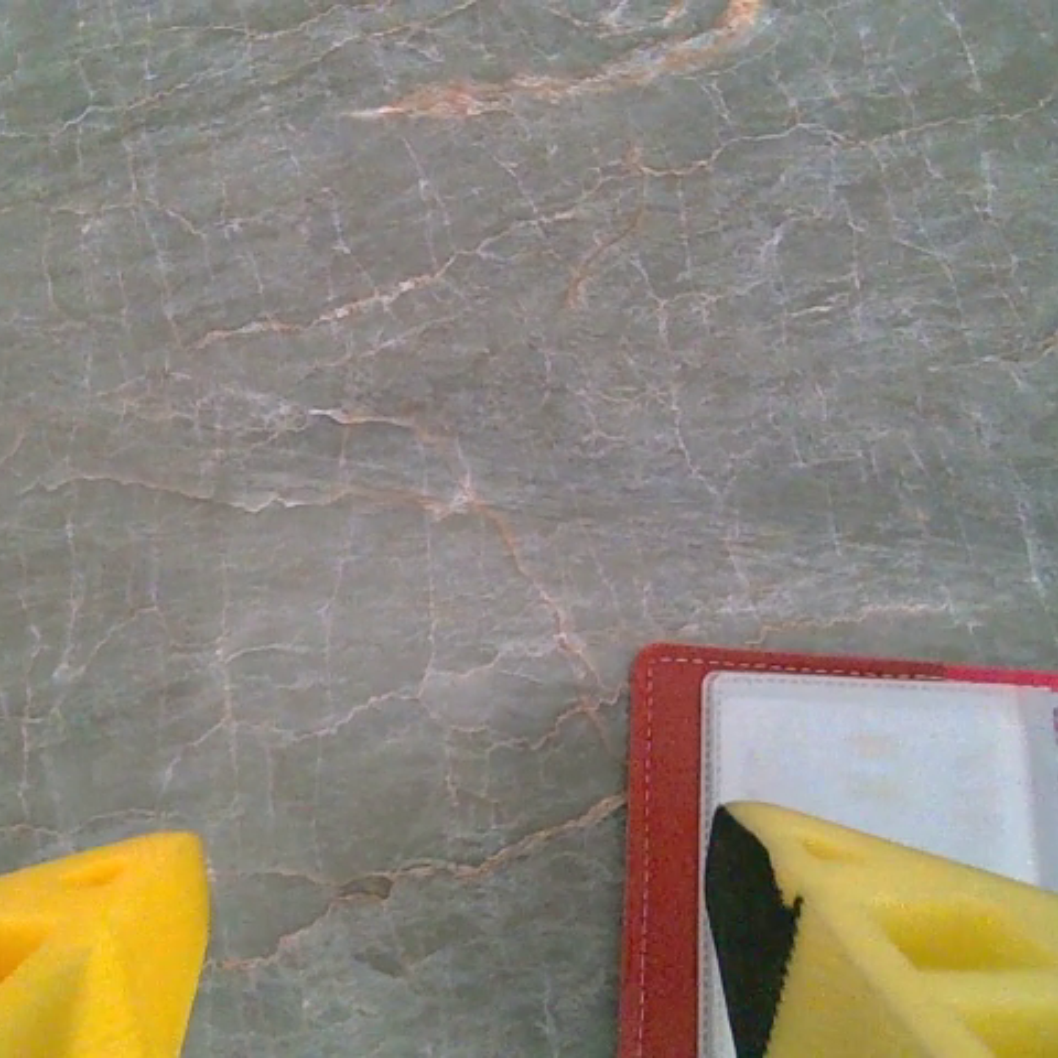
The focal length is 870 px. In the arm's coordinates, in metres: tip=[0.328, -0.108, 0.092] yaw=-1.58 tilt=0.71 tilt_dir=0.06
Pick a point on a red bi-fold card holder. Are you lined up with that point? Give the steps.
Red bi-fold card holder: at (1010, 772)
Where the gripper would land if lowered straight down: (484, 809)
Offset right in the picture ≈ 0.099 m
Offset up in the picture ≈ 0.006 m
Picture right, in the arm's axes = (cos(yaw), sin(yaw)) = (cos(-1.58), sin(-1.58)) = (-0.009, -1.000)
Picture up, in the arm's axes = (-sin(yaw), cos(yaw)) = (1.000, -0.009)
Move = offset right · picture right + offset up · picture up = 0.099 · (-0.009, -1.000) + 0.006 · (1.000, -0.009) = (0.005, -0.099) m
New position = tip + move = (0.328, -0.108) + (0.005, -0.099) = (0.333, -0.207) m
Distance to move = √(0.005² + (-0.099)²) = 0.099 m
Lined up (within 0.02 m)? 0.099 ≥ 0.02, so no
